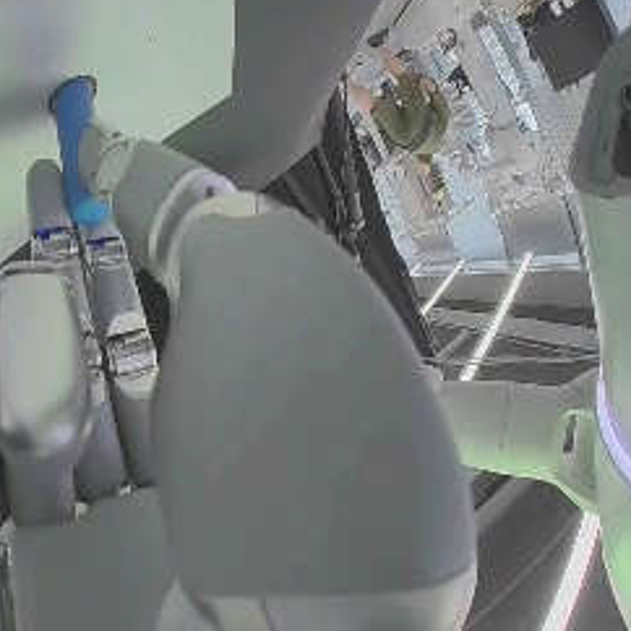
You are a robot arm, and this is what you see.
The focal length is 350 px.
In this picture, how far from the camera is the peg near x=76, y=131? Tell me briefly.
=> Looks like 9.8 cm.
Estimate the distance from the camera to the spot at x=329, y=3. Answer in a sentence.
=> The depth is 20.1 cm.
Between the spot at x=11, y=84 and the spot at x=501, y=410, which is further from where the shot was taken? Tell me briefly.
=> Looks like the spot at x=501, y=410.
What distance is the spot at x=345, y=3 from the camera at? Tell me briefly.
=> 21.5 cm, roughly.
